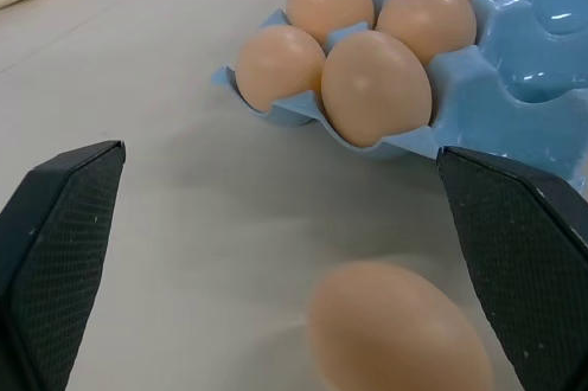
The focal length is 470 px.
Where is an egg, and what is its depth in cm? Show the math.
Pixel: (376, 87)
Endpoints: (353, 35), (391, 134)
Apparent span = sqrt((391 - 353)^2 + (134 - 35)^2) = 106 px
Physical span: about 4.0 cm
Distance = focal length * physical span / apparent span = 470 * 4.0 / 106 = 17.7 cm
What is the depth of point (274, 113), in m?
0.195
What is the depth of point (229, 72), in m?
0.202
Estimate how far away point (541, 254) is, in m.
0.067
